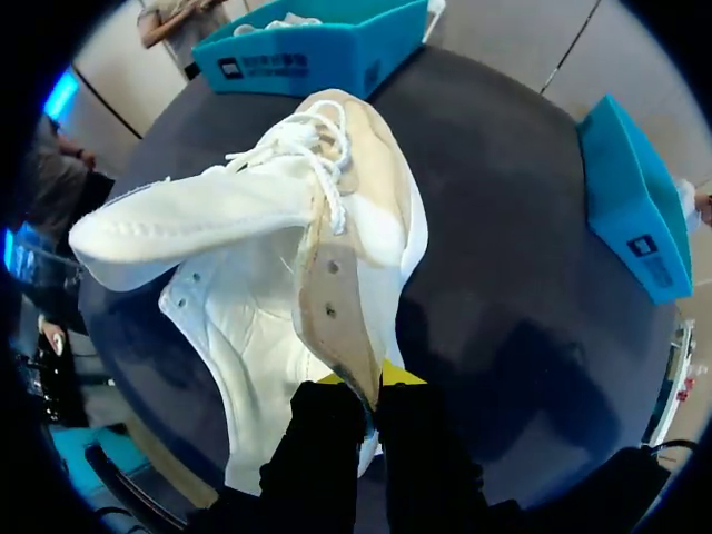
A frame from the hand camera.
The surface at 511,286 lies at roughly 24.0 cm from the camera.
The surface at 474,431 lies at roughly 21.2 cm from the camera.
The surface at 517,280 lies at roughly 24.1 cm from the camera.
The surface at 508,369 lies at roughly 22.4 cm from the camera.
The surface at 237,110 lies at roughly 29.3 cm from the camera.
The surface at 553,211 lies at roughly 25.8 cm from the camera.
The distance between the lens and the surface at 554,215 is 25.7 cm.
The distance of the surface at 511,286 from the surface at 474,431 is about 17.9 cm.
